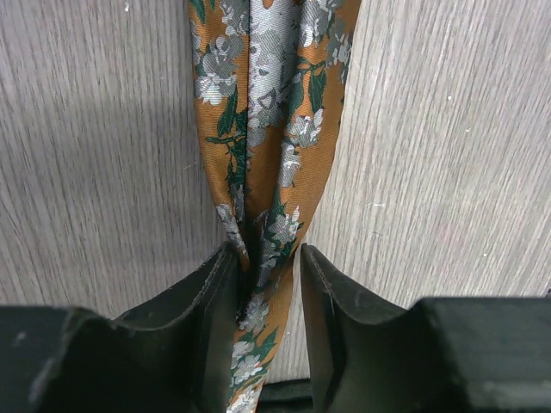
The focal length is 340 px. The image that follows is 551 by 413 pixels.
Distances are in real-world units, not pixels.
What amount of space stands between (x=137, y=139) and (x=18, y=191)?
47mm

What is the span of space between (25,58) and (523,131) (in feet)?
0.644

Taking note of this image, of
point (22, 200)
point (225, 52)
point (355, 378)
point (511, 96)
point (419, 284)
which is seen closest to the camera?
point (355, 378)

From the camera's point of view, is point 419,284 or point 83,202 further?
point 419,284

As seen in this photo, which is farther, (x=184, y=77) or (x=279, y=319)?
(x=279, y=319)

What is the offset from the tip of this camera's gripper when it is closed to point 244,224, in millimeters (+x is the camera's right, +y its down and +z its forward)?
(-8, -12, -25)

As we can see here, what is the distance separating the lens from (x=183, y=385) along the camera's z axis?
0.063 metres

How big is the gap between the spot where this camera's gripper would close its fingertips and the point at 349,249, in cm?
4.0

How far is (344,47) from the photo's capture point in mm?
106

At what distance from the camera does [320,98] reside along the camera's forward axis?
0.106 m

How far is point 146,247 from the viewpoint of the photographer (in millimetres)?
140

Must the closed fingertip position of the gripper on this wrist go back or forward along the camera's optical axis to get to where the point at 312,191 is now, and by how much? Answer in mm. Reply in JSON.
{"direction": "back", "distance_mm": 30}

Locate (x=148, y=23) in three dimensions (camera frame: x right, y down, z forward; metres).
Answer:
(-0.041, -0.059, 0.107)

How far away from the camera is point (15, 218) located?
124 millimetres

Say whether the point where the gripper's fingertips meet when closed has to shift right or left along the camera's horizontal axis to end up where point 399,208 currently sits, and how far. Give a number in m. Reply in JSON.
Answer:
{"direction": "right", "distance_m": 0.060}

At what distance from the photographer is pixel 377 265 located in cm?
16.8

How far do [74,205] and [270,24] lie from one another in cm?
9.6

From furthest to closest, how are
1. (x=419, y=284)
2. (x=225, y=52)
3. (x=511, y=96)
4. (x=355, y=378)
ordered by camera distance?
(x=419, y=284) > (x=511, y=96) > (x=225, y=52) > (x=355, y=378)

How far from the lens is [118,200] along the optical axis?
0.130 metres

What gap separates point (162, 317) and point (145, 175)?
74 mm

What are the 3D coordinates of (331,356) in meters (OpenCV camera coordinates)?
(0.011, 0.031, 0.070)

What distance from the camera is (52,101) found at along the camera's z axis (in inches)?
4.37

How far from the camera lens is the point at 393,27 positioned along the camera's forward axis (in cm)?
12.2

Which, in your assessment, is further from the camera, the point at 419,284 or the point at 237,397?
the point at 419,284

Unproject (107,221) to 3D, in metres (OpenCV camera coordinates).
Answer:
(-0.067, 0.005, 0.132)

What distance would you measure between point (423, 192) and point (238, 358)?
11.0cm
